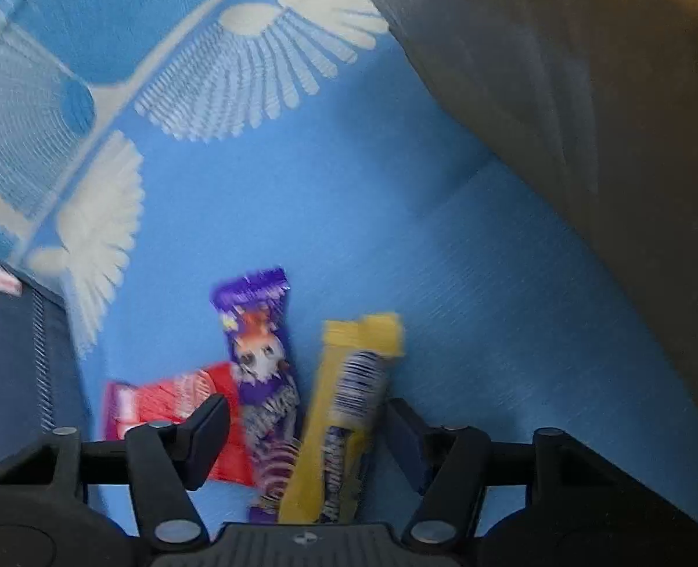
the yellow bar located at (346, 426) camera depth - 14.4 cm
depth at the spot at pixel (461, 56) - 11.4 cm
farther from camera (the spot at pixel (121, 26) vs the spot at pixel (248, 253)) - the spot at pixel (121, 26)
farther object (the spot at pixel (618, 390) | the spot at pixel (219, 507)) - the spot at pixel (219, 507)
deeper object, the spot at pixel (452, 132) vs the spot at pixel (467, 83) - the spot at pixel (452, 132)
